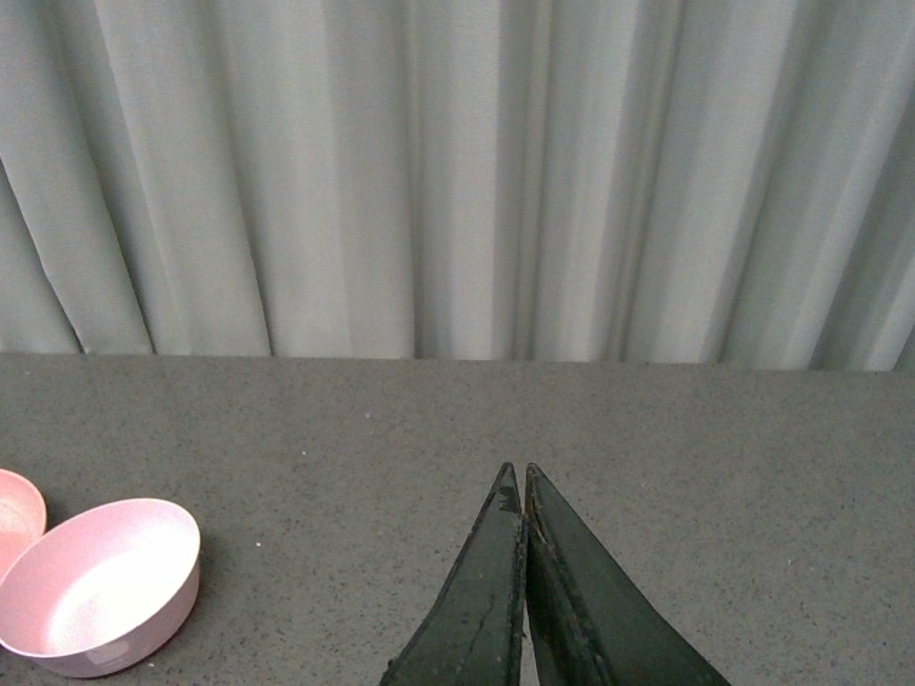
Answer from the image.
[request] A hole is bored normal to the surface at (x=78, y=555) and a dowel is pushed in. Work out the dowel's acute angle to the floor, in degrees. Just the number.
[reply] 25
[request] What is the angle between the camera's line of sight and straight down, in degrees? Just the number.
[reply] 60
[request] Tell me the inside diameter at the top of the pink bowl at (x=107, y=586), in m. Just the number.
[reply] 0.111
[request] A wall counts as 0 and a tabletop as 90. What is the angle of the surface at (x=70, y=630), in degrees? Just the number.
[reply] 85
